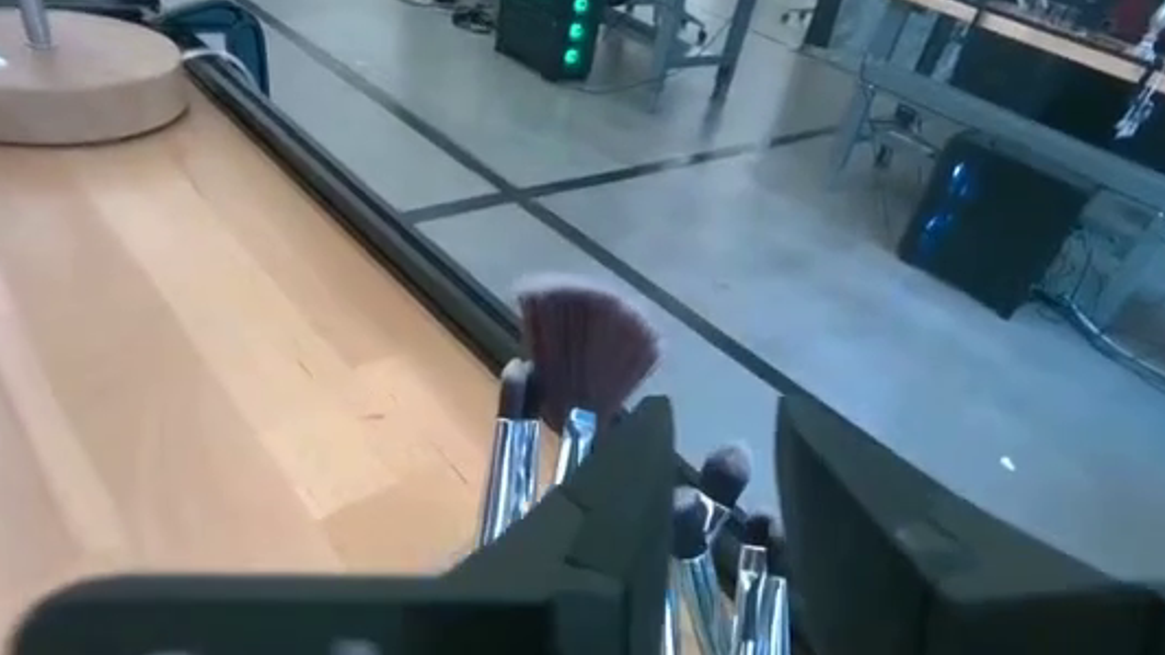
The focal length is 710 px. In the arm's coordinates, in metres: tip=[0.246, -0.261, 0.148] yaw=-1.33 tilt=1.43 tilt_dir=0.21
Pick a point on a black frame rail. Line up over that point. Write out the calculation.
Black frame rail: pixel (362, 209)
Spot straight below the gripper: below the picture
Gap right in the picture ≈ -0.145 m
Gap up in the picture ≈ 0.287 m
Picture right, in the arm's axes = (cos(yaw), sin(yaw)) = (cos(-1.33), sin(-1.33)) = (0.238, -0.971)
Picture up, in the arm's axes = (-sin(yaw), cos(yaw)) = (0.971, 0.238)
Move = gap right · picture right + gap up · picture up = -0.145 · (0.238, -0.971) + 0.287 · (0.971, 0.238) = (0.244, 0.209) m
New position = tip + move = (0.246, -0.261) + (0.244, 0.209) = (0.490, -0.052) m
Length of the move = √(0.244² + 0.209²) = 0.321 m
Lined up before the move (within 0.02 m)? 0.321 ≥ 0.02, so no
